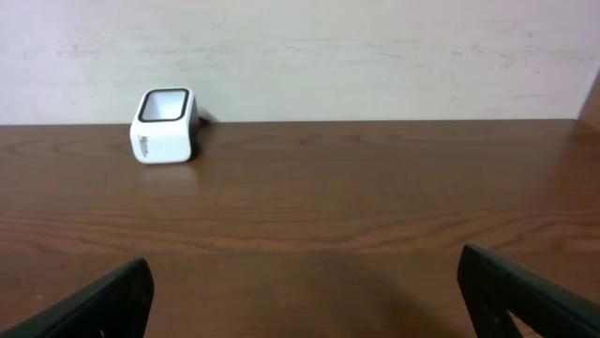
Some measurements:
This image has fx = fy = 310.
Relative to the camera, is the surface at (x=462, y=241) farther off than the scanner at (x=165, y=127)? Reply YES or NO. NO
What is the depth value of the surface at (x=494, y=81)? Around 56.8 cm.
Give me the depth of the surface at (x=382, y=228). The depth is 34.7 cm.
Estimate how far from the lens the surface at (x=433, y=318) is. I'd estimate 25.3 cm.
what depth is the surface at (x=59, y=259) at Roughly 31.5 cm.
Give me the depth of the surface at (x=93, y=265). The camera is 30.8 cm from the surface at (x=93, y=265).
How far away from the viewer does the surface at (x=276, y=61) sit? 55.5 cm.
